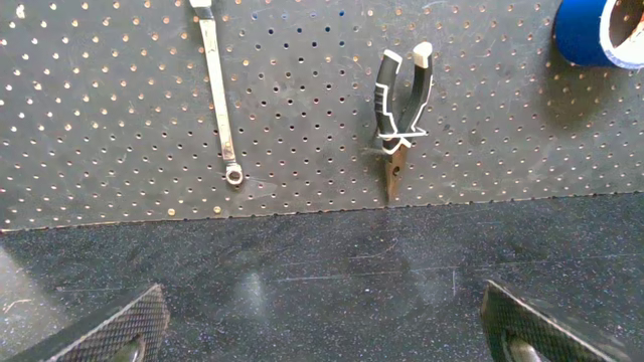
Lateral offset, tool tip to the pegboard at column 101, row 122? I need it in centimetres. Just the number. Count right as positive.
-22.9

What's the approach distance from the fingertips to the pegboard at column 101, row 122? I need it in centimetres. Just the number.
23.0

